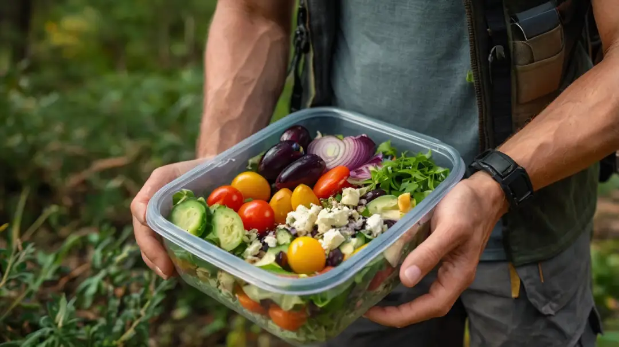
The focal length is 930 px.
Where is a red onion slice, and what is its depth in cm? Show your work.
Location: (343, 150)
Edge pixels: (308, 149), (373, 151)
Size in pixels = sqrt((373 - 308)**2 + (151 - 149)**2) = 65 px
Physical size ~ 5.7 cm
Depth = focal length * physical size / size in pixels = 930 * 5.7 / 65 = 81.6 cm
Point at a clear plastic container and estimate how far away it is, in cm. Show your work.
Location: (315, 291)
Edge pixels: (176, 268), (461, 177)
Size in pixels = sqrt((461 - 176)**2 + (268 - 177)**2) = 299 px
Physical size ~ 22.6 cm
Depth = focal length * physical size / size in pixels = 930 * 22.6 / 299 = 70.3 cm
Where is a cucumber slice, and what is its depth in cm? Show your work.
Location: (227, 228)
Edge pixels: (222, 205), (233, 248)
Size in pixels = sqrt((233 - 222)**2 + (248 - 205)**2) = 44 px
Physical size ~ 3.4 cm
Depth = focal length * physical size / size in pixels = 930 * 3.4 / 44 = 71.9 cm
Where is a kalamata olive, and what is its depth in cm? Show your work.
Location: (301, 172)
Edge pixels: (275, 184), (324, 161)
Size in pixels = sqrt((324 - 275)**2 + (184 - 161)**2) = 54 px
Physical size ~ 4.4 cm
Depth = focal length * physical size / size in pixels = 930 * 4.4 / 54 = 75.8 cm
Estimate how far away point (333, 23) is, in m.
0.860
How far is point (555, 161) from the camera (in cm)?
74.4
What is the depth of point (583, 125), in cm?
73.9
